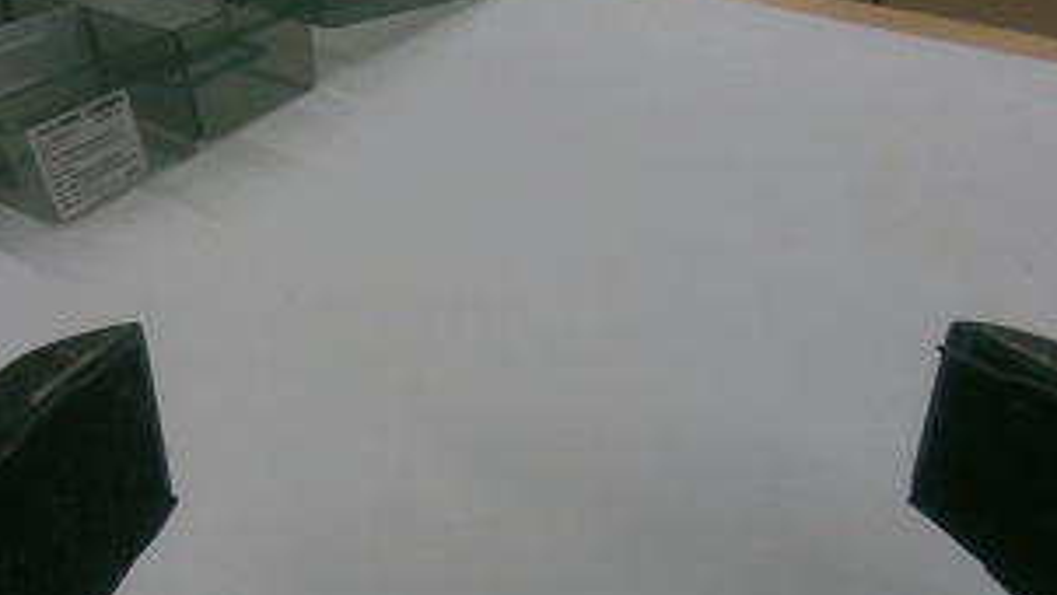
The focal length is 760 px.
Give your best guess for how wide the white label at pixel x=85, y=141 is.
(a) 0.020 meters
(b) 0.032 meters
b
